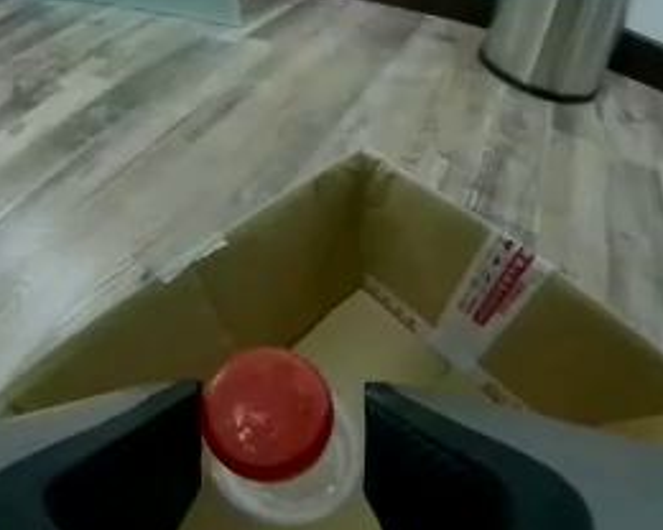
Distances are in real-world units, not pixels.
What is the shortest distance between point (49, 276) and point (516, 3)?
0.78 m

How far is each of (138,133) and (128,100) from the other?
0.338ft

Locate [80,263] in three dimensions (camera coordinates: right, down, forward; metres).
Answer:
(-0.273, 0.007, 0.373)

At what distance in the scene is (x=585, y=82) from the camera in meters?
0.57

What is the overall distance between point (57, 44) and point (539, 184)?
1.00 m

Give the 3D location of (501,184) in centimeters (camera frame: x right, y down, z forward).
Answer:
(22.1, -9.8, 47.5)

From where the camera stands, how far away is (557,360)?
241mm

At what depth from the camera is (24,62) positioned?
0.61 m

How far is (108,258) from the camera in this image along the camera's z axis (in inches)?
14.96

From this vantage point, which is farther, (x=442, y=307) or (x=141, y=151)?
(x=141, y=151)

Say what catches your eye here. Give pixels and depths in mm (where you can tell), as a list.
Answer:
- open brown cardboard box (246, 291): 255 mm
- round red cap (266, 414)

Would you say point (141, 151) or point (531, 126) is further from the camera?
point (531, 126)

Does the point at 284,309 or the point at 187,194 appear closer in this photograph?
the point at 284,309

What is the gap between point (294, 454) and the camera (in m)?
0.09

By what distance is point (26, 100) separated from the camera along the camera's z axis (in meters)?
0.54

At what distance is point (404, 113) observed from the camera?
0.55 meters

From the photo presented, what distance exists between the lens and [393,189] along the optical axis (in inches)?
10.18

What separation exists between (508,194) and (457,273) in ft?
0.86
